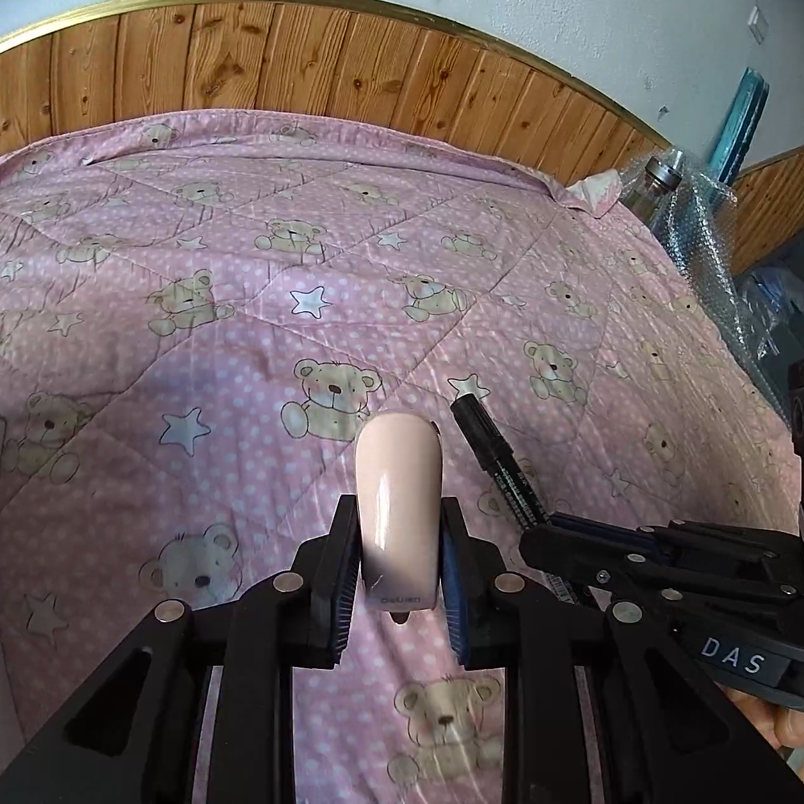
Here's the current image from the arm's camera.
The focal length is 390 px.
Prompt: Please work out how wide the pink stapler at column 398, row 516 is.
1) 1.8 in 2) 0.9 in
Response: 2)

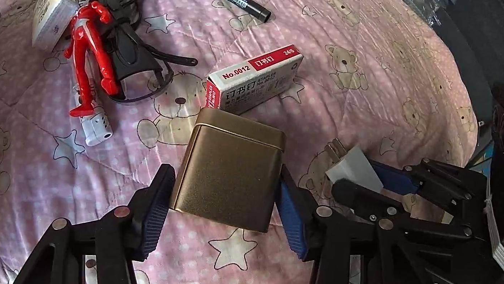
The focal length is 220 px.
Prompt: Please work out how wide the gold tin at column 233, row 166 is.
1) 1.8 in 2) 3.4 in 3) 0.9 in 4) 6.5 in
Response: 1)

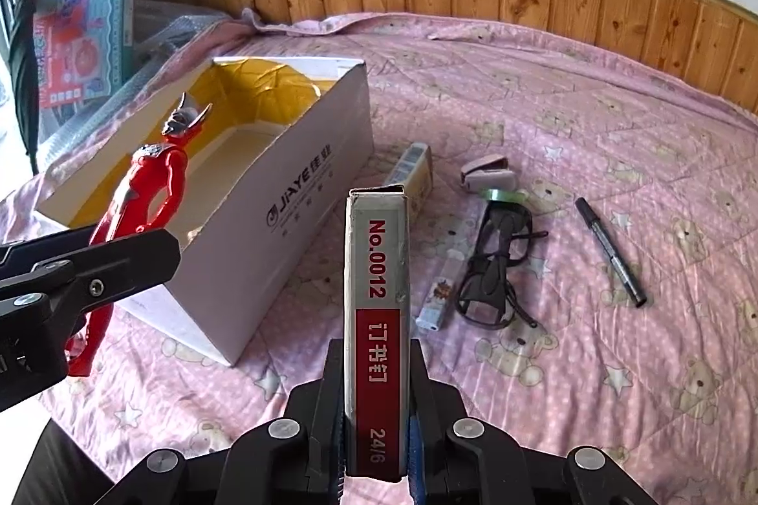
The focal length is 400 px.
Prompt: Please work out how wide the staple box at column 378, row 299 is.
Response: 0.6 in.

